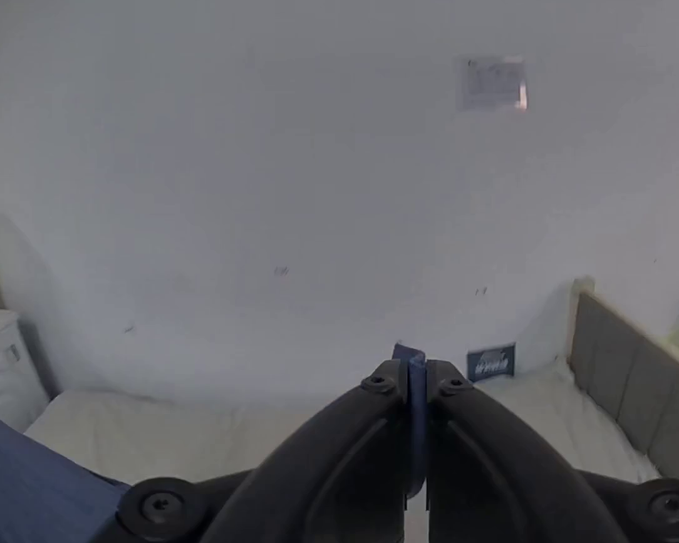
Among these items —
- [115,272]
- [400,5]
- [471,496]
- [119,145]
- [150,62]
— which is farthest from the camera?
[115,272]

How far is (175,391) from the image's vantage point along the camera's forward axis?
1252 millimetres

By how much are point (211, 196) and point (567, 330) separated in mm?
1229

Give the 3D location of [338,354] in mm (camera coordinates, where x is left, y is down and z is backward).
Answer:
(9, 268, -1148)

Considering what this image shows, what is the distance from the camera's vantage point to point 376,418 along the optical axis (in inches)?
3.30

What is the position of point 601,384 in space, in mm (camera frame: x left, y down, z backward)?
(-724, 363, -807)

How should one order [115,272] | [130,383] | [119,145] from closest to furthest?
[119,145]
[115,272]
[130,383]

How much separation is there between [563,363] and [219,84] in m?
1.419

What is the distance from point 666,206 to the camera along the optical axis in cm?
91.0

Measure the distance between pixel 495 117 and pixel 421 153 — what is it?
0.247m

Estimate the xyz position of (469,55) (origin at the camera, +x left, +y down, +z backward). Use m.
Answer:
(-0.351, -0.611, -0.830)

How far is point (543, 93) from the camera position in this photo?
2.762 ft

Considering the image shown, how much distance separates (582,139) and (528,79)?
26.7cm

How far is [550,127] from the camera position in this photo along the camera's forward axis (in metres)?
0.874

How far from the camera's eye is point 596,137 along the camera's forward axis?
2.841 feet

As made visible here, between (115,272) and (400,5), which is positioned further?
(115,272)

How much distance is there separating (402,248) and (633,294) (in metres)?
0.926

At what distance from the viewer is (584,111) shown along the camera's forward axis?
0.843 m

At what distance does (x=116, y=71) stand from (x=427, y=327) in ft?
4.325

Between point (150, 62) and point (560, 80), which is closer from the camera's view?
point (560, 80)

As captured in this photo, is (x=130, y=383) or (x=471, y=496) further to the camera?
(x=130, y=383)

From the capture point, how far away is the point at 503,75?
83.9cm

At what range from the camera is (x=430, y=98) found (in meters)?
0.884
